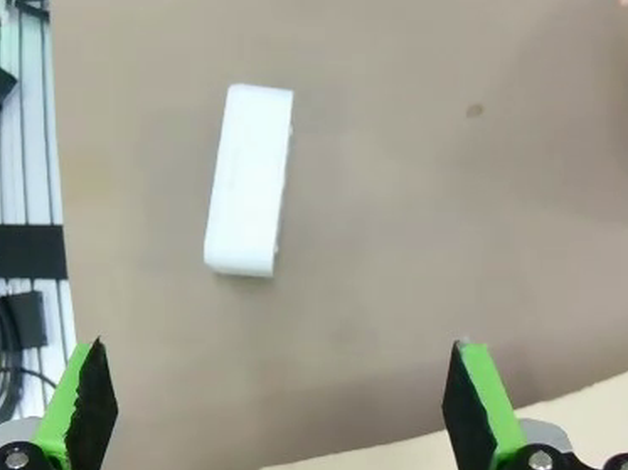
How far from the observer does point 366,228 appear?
0.481 meters

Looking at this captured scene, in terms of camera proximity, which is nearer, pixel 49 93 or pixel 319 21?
pixel 319 21

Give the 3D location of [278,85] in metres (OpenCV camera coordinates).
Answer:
(-0.029, -0.125, 0.502)

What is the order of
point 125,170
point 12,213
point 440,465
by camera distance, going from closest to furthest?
point 440,465, point 125,170, point 12,213

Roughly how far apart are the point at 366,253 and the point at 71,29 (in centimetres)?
33.3

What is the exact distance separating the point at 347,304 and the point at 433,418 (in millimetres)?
113

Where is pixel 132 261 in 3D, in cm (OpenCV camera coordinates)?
(-14.4, 2.3, 47.1)

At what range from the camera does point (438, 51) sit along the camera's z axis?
20.11 inches

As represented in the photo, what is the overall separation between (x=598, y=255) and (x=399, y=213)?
0.582 feet

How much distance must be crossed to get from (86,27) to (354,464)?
0.433m

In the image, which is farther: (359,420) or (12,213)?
(12,213)

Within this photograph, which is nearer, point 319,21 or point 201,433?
point 201,433

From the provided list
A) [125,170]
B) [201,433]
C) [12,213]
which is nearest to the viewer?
[201,433]

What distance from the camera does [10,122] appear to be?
25.41 inches

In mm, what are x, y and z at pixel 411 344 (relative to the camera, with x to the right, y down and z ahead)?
(76, 85, 465)

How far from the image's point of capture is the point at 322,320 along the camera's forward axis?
46.7cm

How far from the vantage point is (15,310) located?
0.589 meters

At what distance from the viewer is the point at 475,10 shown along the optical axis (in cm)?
52.0

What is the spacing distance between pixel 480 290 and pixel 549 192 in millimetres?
104

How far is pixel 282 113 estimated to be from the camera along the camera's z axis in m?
0.423

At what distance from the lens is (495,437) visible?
0.105 meters

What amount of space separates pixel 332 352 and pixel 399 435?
8.4 cm

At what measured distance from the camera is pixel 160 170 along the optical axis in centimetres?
48.6
